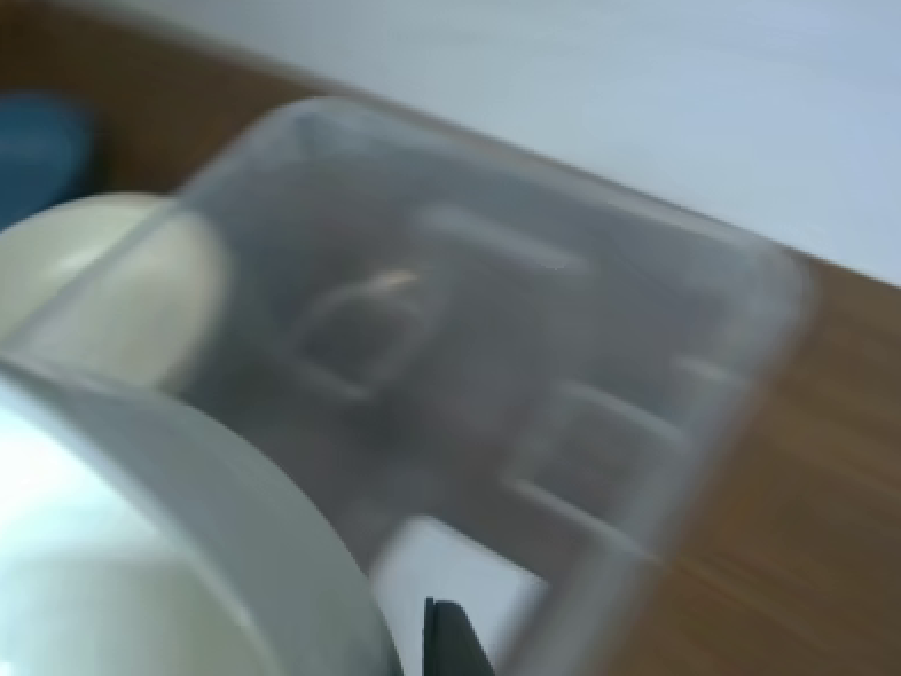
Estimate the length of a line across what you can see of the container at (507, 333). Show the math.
Real span ~ 31.4 cm
Opposite edges: (180, 193), (686, 512)
Apparent span = sqrt((686 - 180)**2 + (512 - 193)**2) = 598 px
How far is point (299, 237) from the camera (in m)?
0.468
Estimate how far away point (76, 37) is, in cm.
80.4
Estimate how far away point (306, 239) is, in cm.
47.1
